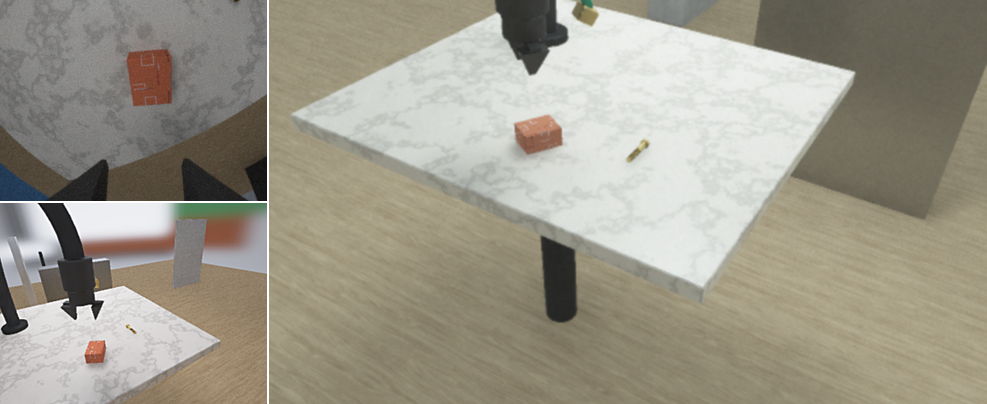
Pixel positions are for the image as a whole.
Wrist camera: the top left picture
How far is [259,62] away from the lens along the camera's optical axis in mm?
171

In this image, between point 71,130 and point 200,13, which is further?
point 71,130

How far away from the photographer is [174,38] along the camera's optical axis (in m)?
0.171

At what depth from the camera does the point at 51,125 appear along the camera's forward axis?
27.0 centimetres

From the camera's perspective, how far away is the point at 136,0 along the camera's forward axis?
148 millimetres

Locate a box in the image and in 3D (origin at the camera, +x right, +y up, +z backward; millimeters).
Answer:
[150, 76], at (19, 26, -166)

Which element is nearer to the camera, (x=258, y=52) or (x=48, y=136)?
(x=258, y=52)

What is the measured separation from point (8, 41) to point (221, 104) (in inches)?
14.70

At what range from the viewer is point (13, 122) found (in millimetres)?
283

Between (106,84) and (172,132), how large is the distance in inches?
5.58

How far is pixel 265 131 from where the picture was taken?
136.3 centimetres

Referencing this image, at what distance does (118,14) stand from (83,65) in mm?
85

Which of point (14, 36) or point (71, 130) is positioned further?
point (71, 130)

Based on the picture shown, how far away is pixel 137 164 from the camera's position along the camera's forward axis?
1737 mm

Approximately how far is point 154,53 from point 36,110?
0.244 metres

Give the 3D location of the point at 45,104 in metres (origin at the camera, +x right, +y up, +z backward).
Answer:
(-0.160, -0.009, -0.243)

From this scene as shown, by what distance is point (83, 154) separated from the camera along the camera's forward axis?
1.032ft

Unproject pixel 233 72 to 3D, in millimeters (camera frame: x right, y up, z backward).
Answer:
(148, 40, -187)
